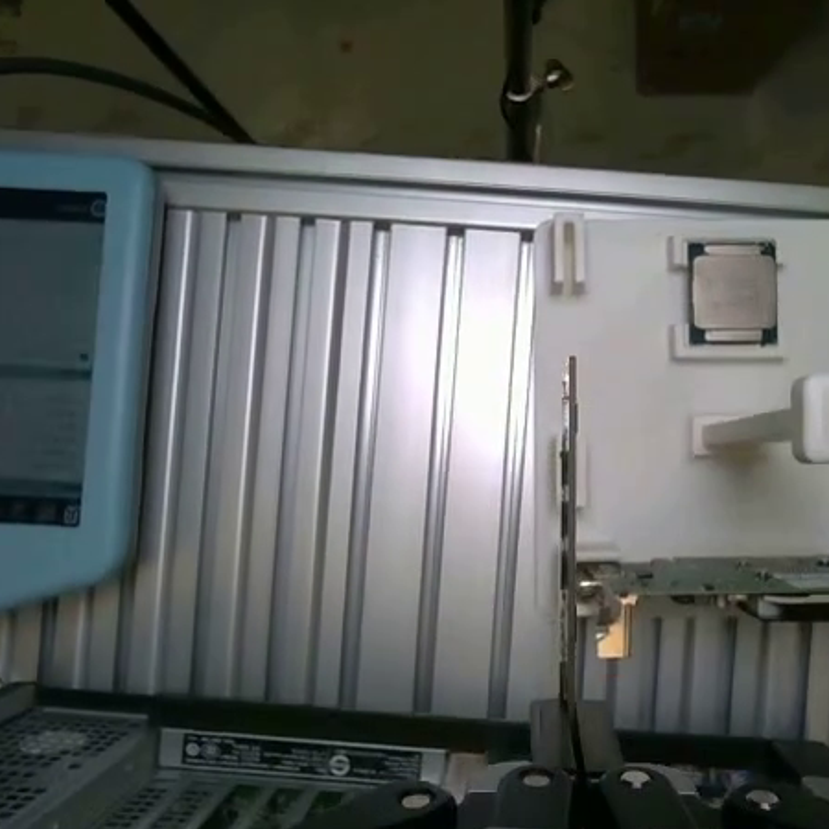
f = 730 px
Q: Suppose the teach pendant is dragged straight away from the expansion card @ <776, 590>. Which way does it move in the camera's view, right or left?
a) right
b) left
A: b) left
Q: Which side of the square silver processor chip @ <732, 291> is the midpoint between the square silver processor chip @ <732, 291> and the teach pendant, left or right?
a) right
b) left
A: b) left
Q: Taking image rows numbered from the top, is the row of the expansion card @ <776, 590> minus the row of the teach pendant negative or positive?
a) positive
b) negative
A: a) positive
